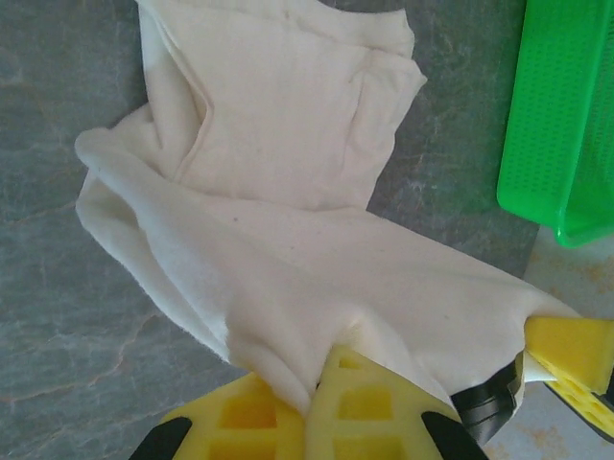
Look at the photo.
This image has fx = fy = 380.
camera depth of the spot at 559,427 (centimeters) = 58.7
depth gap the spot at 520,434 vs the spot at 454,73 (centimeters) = 22.0
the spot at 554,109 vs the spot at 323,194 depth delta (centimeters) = 10.3
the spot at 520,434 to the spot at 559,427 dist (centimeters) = 6.3
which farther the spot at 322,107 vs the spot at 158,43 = spot at 322,107
